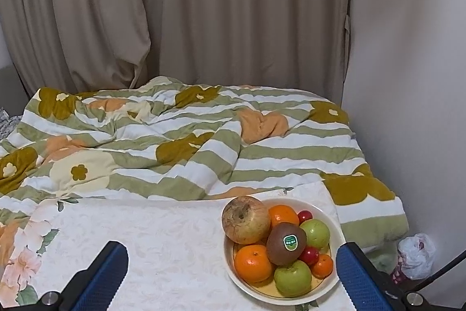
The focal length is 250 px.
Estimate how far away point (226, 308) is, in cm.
32.3
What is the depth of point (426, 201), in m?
0.658
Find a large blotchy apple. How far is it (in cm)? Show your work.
Pixel: (246, 219)
Opposite edges: (221, 220), (270, 220)
Span in pixels = 270 - 221 = 49 px
Physical span ≈ 7.0 cm
Depth = focal length × physical span / span in pixels = 250 × 7.0 / 49 = 35.7 cm
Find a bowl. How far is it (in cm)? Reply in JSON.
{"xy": [266, 292], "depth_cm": 33.4}
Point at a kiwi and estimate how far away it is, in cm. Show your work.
Pixel: (286, 241)
Opposite edges: (271, 262), (297, 226)
Span in pixels = √((297 - 271)² + (262 - 226)²) = 44 px
Physical span ≈ 6.0 cm
Depth = focal length × physical span / span in pixels = 250 × 6.0 / 44 = 34.1 cm
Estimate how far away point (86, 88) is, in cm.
130.2
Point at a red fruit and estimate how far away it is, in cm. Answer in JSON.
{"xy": [309, 255], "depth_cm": 33.1}
